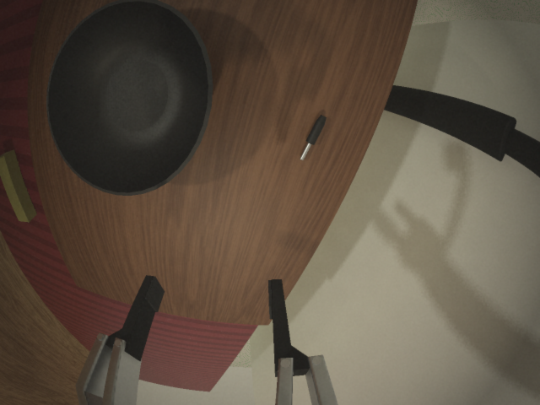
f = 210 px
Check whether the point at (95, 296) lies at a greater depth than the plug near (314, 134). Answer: Yes.
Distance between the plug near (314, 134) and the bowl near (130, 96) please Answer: 167 mm.
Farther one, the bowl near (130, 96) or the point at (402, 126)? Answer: The point at (402, 126).
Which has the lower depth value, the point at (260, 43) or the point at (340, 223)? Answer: The point at (260, 43).
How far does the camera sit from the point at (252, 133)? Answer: 178 mm.
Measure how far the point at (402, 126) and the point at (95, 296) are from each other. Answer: 830 mm.
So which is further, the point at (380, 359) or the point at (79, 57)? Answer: The point at (380, 359).
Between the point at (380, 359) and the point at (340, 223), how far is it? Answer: 453 mm.
